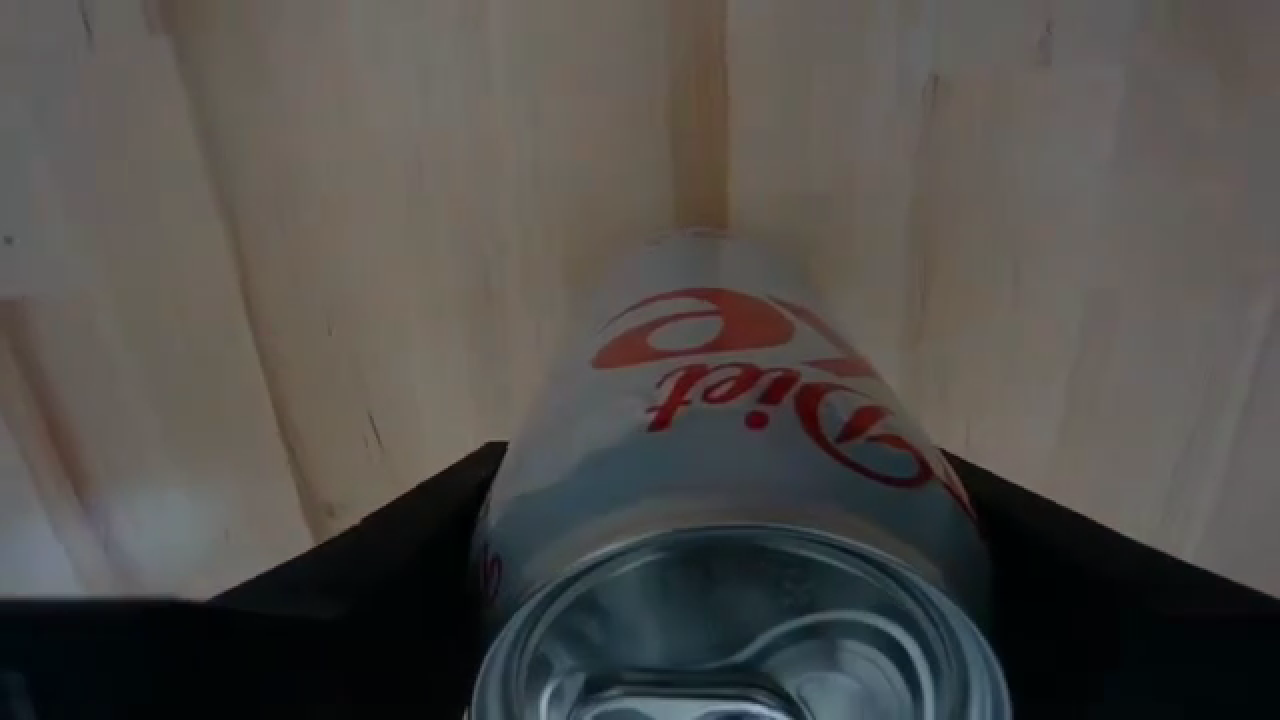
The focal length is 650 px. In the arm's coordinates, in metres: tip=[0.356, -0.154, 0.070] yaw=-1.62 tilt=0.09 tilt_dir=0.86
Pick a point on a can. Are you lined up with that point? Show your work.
Can: at (741, 423)
Spot straight below the gripper: (704, 478)
Error right in the image ≈ 0.003 m
Error up in the image ≈ 0.025 m
Image right, in the arm's axes = (cos(yaw), sin(yaw)) = (cos(-1.62), sin(-1.62)) = (-0.049, -0.999)
Image up, in the arm's axes = (-sin(yaw), cos(yaw)) = (0.999, -0.049)
Move = error right * image right + error up * image up = 0.003 * (-0.049, -0.999) + 0.025 * (0.999, -0.049) = (0.025, -0.004) m
Target = tip + move = (0.356, -0.154) + (0.025, -0.004) = (0.381, -0.158) m
Distance to move = sqrt(0.025^2 + (-0.004)^2) = 0.025 m
Lined up (within 0.02 m)? 0.025 >= 0.02, so no
